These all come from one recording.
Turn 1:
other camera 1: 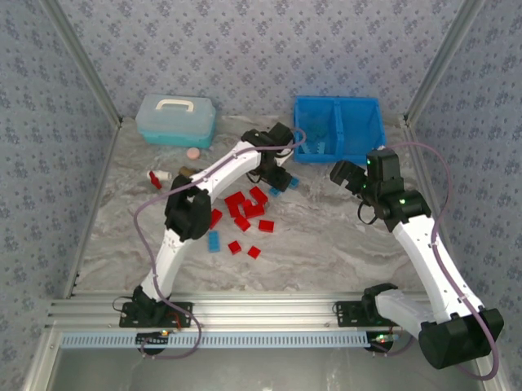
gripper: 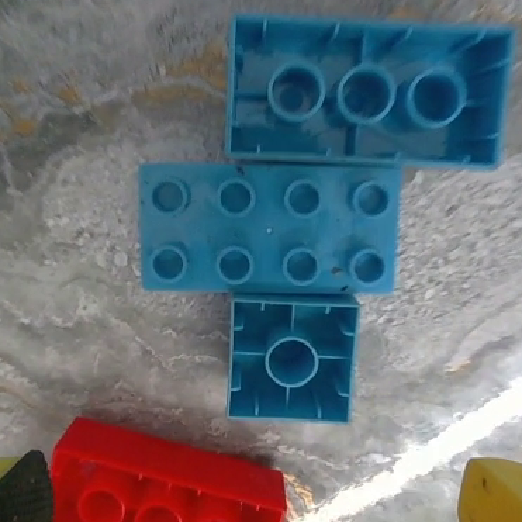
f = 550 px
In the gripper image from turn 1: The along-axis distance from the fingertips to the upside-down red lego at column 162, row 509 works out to 40 mm.
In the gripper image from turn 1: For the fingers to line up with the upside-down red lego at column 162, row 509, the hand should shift 24 mm left.
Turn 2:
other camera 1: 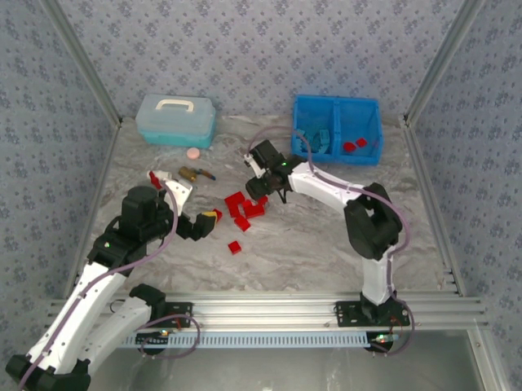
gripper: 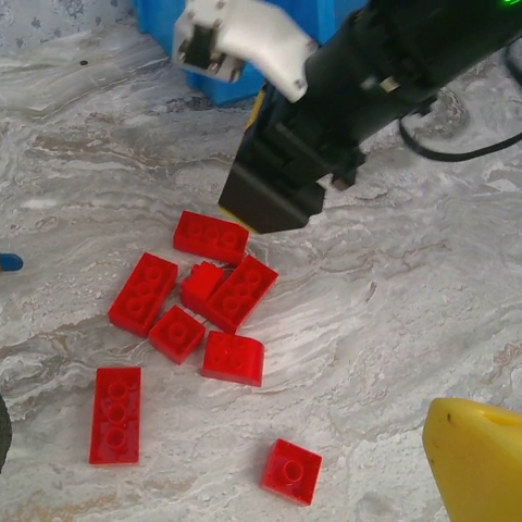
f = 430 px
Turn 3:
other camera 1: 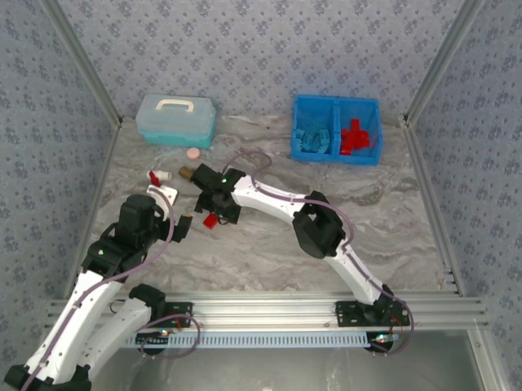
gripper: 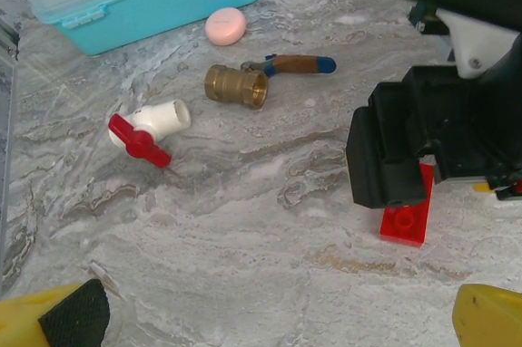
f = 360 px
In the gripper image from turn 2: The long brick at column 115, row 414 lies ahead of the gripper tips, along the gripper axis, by 149 mm.
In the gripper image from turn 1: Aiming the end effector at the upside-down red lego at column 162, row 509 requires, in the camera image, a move down.
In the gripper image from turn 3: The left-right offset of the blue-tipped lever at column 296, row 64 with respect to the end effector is 21 mm right.
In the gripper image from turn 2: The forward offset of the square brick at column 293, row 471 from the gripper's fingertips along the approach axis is 127 mm.
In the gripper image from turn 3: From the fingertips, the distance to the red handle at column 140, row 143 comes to 279 mm.
